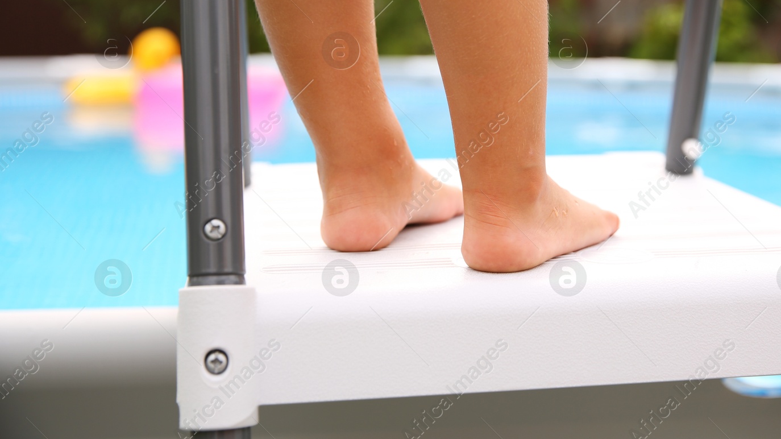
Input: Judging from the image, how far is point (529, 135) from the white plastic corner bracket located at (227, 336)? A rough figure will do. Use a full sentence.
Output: distance from point (529, 135) to the white plastic corner bracket located at (227, 336) is roughly 10 inches
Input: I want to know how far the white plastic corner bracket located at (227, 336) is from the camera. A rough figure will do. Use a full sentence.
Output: In this image, the depth of the white plastic corner bracket located at (227, 336) is roughly 30 inches.
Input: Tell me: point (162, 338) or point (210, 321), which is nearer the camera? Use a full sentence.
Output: From the camera's viewpoint, the closer of point (162, 338) and point (210, 321) is point (210, 321).
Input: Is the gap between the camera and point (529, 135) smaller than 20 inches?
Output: no
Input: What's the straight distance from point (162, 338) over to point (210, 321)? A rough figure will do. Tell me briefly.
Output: The distance of point (162, 338) from point (210, 321) is about 8 inches.
